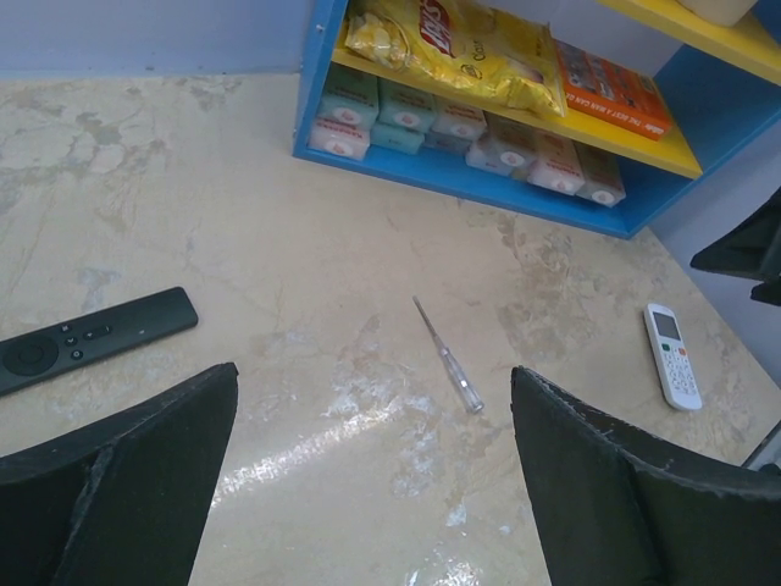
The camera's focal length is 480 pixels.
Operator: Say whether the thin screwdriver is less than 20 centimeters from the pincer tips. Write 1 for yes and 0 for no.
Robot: 0
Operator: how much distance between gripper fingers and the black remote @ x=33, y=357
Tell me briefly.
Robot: The fingertips are 31.9 centimeters from the black remote.
